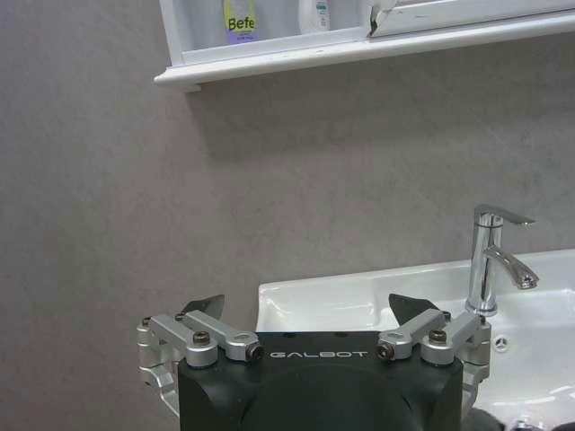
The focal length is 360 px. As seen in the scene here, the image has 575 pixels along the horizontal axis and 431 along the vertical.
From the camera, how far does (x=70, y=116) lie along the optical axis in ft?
2.000

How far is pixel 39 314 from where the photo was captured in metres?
0.719

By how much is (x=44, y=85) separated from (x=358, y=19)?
0.534 meters

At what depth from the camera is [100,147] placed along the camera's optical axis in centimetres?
62.4

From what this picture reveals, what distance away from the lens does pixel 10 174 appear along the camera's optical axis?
640mm

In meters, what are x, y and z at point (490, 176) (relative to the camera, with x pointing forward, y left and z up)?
(0.623, -0.360, 0.078)

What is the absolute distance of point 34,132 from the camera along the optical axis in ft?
2.030

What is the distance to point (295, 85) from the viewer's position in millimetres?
587

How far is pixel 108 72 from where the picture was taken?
58.9cm

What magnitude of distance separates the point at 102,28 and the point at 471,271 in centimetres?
73.9

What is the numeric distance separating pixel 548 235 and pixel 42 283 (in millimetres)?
982

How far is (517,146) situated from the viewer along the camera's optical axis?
608 millimetres

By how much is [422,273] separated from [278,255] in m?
0.271

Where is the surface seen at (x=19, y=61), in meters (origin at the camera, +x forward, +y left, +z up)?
(0.587, 0.451, 0.267)

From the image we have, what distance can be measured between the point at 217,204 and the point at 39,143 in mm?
333

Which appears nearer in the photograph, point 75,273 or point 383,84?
point 383,84

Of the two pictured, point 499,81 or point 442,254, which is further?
point 442,254

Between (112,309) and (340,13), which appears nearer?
(340,13)

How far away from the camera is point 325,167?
62.4 centimetres

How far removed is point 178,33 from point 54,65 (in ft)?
0.863

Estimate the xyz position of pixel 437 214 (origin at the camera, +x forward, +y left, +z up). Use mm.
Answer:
(644, -272, 11)
